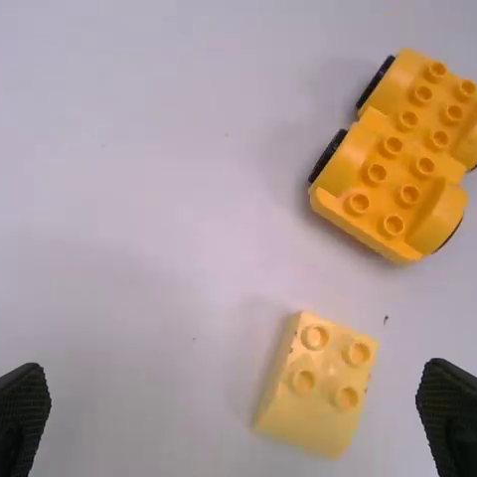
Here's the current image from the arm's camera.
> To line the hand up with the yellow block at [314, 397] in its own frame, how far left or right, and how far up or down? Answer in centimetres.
Shift 2.8 centimetres to the right and 3.6 centimetres down.
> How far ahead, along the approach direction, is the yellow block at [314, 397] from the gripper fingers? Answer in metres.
The yellow block at [314, 397]: 0.028 metres.
